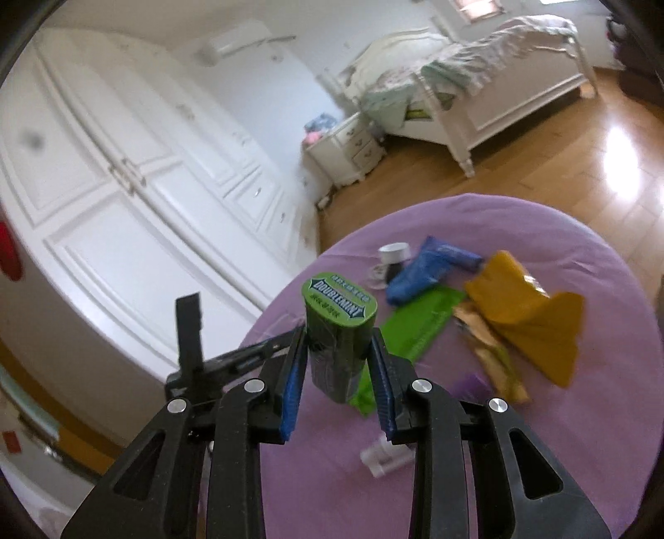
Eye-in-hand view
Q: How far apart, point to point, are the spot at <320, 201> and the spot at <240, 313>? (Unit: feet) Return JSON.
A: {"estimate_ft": 6.7}
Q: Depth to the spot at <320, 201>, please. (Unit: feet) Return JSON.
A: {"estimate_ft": 8.5}
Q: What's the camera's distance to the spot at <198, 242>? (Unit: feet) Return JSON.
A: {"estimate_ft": 2.4}
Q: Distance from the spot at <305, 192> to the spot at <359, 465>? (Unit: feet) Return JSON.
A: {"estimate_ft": 8.6}
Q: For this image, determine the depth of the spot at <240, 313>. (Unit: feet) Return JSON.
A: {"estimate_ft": 2.6}
